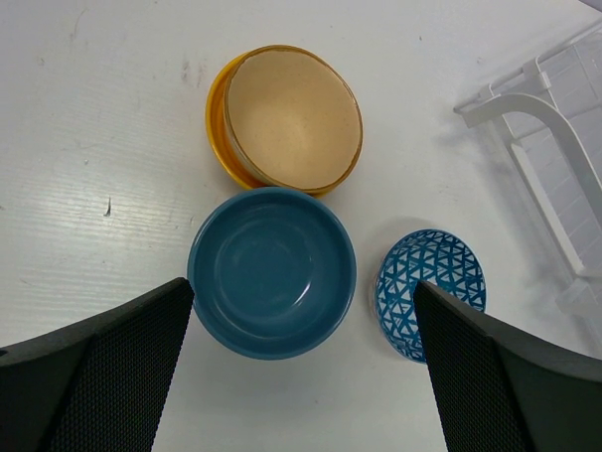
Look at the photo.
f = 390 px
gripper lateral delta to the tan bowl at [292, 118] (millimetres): left: 18
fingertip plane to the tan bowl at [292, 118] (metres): 0.217
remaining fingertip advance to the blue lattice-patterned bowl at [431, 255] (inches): 5.9
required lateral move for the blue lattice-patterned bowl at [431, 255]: right
